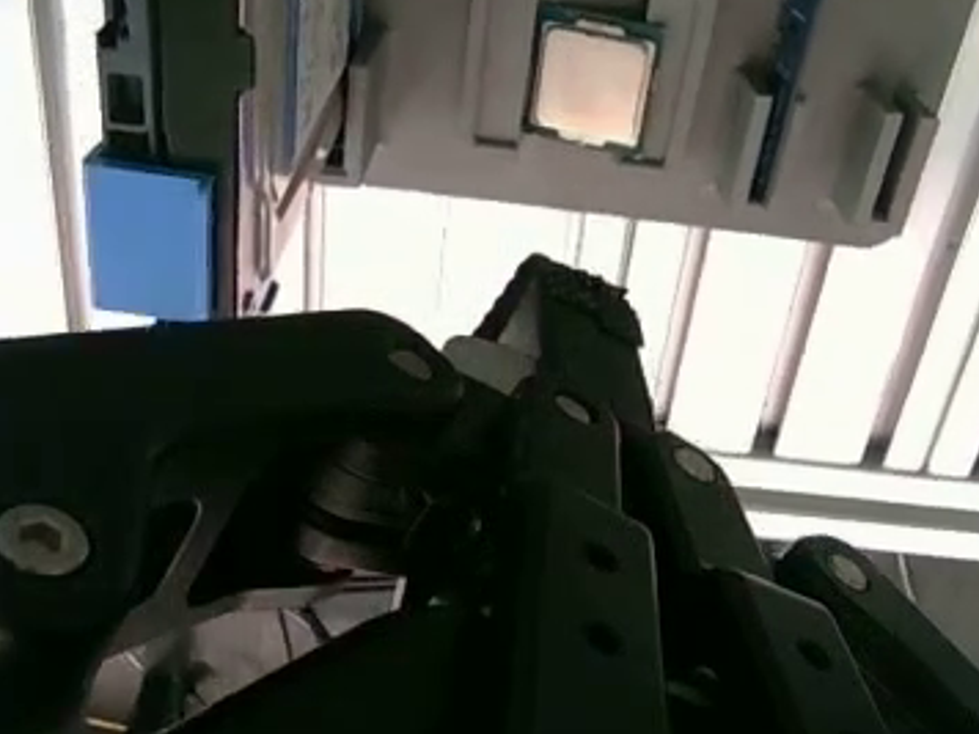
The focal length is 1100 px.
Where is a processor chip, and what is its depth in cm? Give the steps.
Location: (592, 67)
Edges: (581, 145), (601, 23)
Span in the image = √((601 - 581)² + (145 - 23)²) = 124 px
Physical span ≈ 3.4 cm
Depth = focal length × physical span / span in the image = 1100 × 3.4 / 124 = 30.2 cm
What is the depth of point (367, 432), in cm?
10.5
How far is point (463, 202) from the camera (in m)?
0.342
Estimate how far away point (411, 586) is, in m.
0.109
